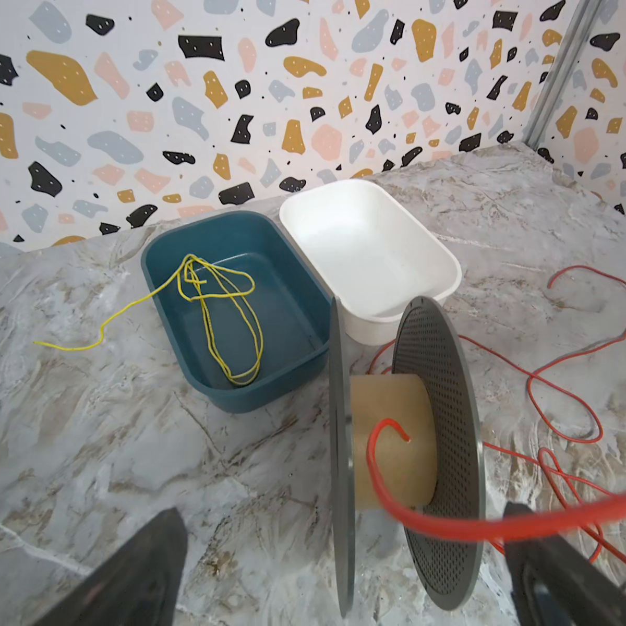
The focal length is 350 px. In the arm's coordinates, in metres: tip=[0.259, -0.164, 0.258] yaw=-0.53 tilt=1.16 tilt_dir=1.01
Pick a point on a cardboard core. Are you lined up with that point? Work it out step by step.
Cardboard core: pixel (392, 438)
Where the gripper would land, going straight down: (322, 608)
Error right in the picture: about 0.039 m
Error up in the picture: about 0.072 m
Picture right, in the arm's axes = (cos(yaw), sin(yaw)) = (cos(-0.53), sin(-0.53)) = (0.863, -0.506)
Picture up, in the arm's axes = (-sin(yaw), cos(yaw)) = (0.506, 0.863)
Move = error right * picture right + error up * picture up = 0.039 * (0.863, -0.506) + 0.072 * (0.506, 0.863) = (0.070, 0.042) m
Target = tip + move = (0.259, -0.164) + (0.070, 0.042) = (0.329, -0.122) m
Length of the move = sqrt(0.070^2 + 0.042^2) = 0.082 m
Lined up (within 0.02 m)? 0.082 >= 0.02, so no
